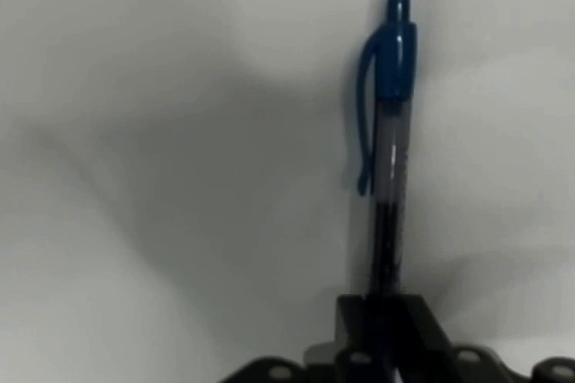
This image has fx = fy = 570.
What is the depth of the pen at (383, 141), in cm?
16.0
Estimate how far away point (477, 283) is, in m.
0.177
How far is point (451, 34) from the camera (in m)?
0.156
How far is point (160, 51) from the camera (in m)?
0.161
